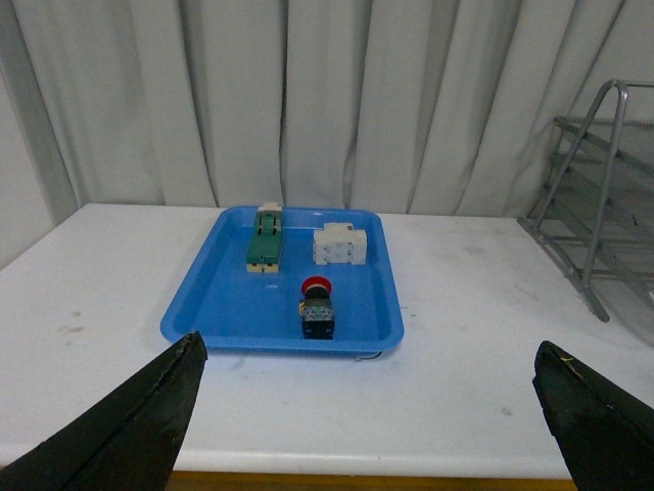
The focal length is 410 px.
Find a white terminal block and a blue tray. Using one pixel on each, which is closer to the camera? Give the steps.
White terminal block: at (339, 242), depth ≈ 57.8 cm
Blue tray: at (243, 311), depth ≈ 50.2 cm
Compare the depths: 50.2 < 57.8
Closer: blue tray
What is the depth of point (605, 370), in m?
0.44
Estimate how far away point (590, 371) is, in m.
0.09
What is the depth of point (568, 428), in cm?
8.7
